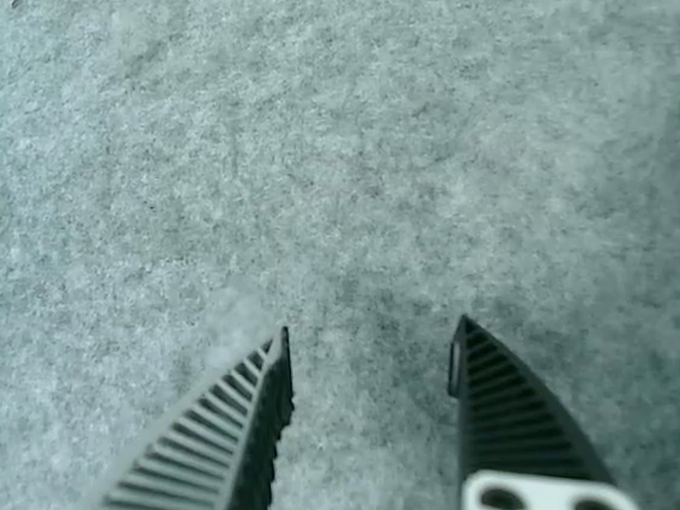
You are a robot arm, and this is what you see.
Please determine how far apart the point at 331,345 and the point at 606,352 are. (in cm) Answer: The point at 606,352 lies at a distance from the point at 331,345 of about 6.5 centimetres.
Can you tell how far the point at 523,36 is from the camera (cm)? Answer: The distance between the camera and the point at 523,36 comes out to 15.4 centimetres.
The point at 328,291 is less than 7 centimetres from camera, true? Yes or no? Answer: No.
